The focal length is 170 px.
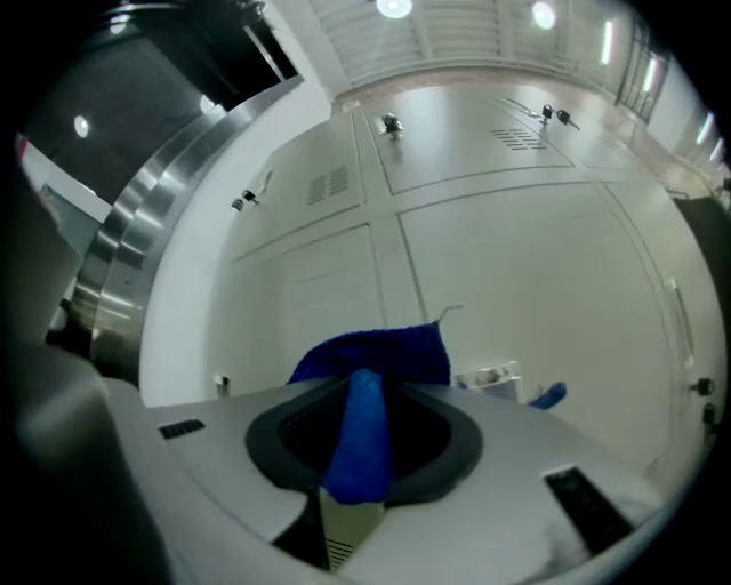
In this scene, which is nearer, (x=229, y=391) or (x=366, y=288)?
(x=366, y=288)

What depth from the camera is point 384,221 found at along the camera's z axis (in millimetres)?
164

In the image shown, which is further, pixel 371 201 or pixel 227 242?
pixel 227 242

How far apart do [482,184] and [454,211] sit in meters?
0.052

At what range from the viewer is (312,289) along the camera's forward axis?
0.167m

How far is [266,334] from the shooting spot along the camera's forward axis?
171 mm

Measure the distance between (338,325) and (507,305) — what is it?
13.3 centimetres

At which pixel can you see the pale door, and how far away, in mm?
(513, 287), 106 mm

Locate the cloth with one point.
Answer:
(371, 349)

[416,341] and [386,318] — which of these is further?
[386,318]

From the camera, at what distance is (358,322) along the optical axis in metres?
0.139

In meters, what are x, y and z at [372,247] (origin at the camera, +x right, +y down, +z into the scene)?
(0.006, -0.041, 0.159)

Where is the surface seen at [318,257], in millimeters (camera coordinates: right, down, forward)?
(-52, -36, 178)

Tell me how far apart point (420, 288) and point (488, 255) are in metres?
0.062

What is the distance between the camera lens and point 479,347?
4.04 inches

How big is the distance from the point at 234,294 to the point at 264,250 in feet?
0.259

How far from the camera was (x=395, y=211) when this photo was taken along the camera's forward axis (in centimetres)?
16.4

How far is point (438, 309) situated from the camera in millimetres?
121

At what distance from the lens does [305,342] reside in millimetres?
151
